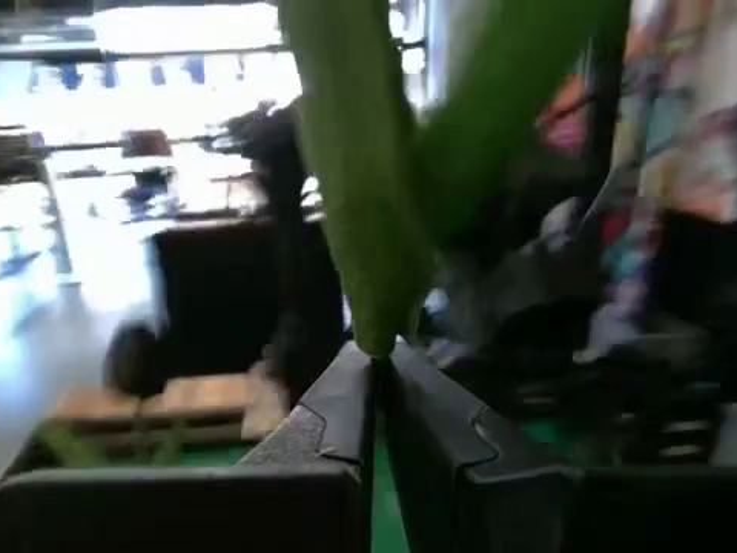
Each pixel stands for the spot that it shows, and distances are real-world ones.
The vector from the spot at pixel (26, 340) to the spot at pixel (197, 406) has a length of 2.626 m.
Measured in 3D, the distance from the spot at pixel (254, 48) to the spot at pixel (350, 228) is 4.242 m.
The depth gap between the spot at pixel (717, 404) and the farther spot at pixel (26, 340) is 1.980 m.
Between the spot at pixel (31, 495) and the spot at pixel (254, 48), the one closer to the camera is the spot at pixel (31, 495).
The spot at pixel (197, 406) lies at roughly 0.725 m from the camera.
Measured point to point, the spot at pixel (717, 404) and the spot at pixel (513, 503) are 0.846 m apart.
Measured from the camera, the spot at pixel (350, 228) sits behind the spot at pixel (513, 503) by 0.043 m.
